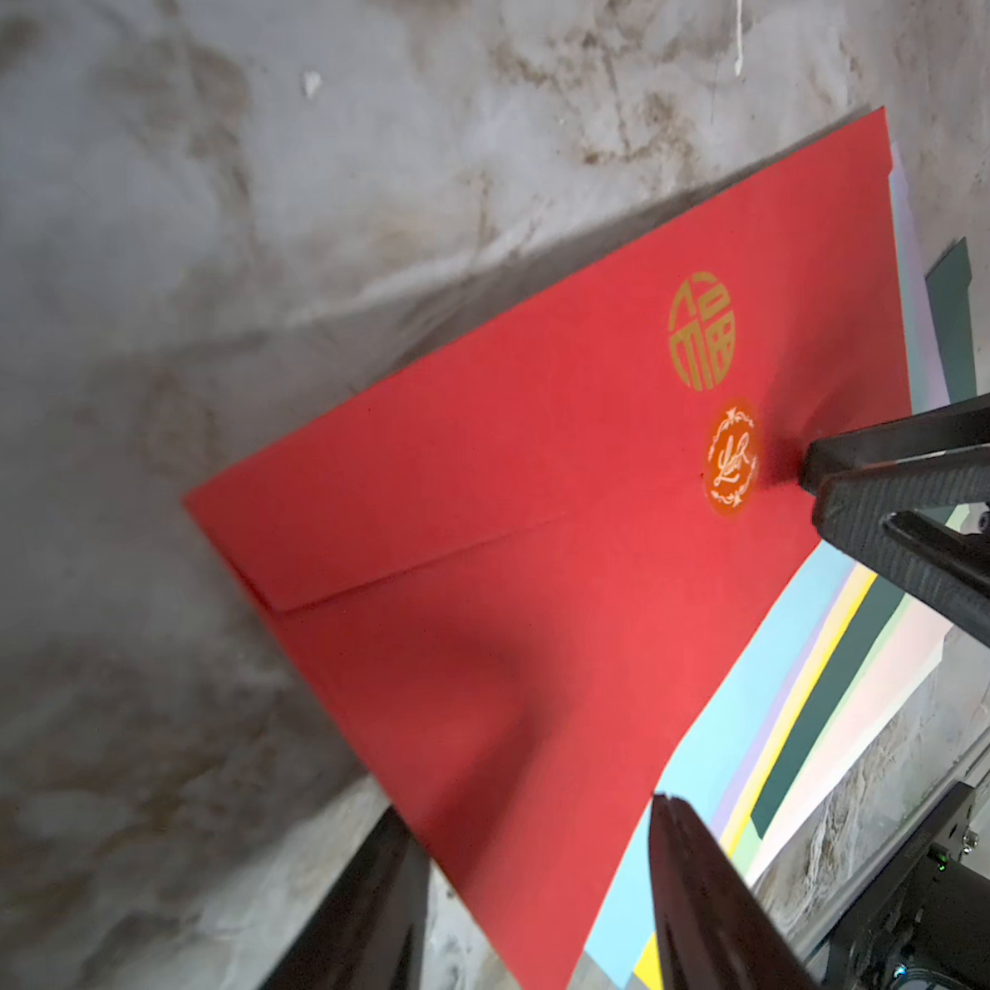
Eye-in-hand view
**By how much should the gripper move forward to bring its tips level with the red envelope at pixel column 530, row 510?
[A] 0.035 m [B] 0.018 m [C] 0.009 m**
A

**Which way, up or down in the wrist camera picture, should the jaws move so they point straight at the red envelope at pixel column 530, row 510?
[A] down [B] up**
B

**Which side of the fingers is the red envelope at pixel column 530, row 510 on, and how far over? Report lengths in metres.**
0.002 m to the left

